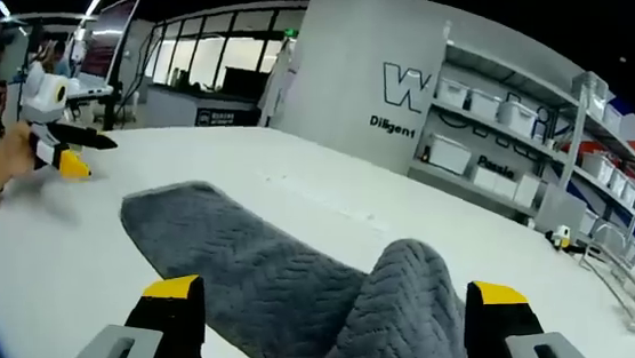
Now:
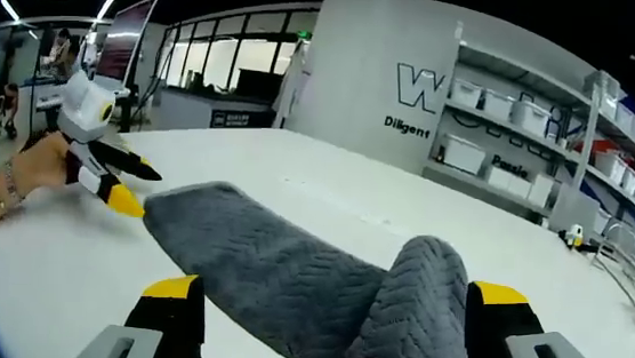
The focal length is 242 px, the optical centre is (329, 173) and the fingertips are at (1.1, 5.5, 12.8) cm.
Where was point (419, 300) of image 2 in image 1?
[400, 307]
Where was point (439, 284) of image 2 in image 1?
[421, 290]
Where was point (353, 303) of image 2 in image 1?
[331, 309]
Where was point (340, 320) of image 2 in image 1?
[318, 326]
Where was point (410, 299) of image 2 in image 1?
[389, 307]
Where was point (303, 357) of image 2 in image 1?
out of view
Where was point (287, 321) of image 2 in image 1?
[261, 328]
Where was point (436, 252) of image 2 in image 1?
[419, 256]
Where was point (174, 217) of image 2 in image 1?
[151, 216]
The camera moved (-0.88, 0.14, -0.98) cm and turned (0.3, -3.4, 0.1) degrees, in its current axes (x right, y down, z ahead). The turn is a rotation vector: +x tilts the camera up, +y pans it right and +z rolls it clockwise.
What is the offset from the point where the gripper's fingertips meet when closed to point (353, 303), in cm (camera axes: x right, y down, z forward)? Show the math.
Same point in image 1: (331, 309)
Lens distortion: too large to triangulate
Estimated depth ≈ 20.7 cm
Right of the camera ≈ 2.3 cm
Down from the camera ≈ 12.5 cm
Offset = (right, down, depth) - fingertips = (2.3, 12.5, 20.7) - (1.1, 5.5, 12.8) = (1.2, 7.0, 7.9) cm
Between the fingers? no
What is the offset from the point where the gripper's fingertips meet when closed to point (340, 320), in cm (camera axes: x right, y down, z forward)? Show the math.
Same point in image 1: (318, 326)
Lens distortion: too large to triangulate
Estimated depth ≈ 18.3 cm
Right of the camera ≈ 1.0 cm
Down from the camera ≈ 12.9 cm
Offset = (right, down, depth) - fingertips = (1.0, 12.9, 18.3) - (1.1, 5.5, 12.8) = (-0.1, 7.4, 5.5) cm
Between the fingers? no
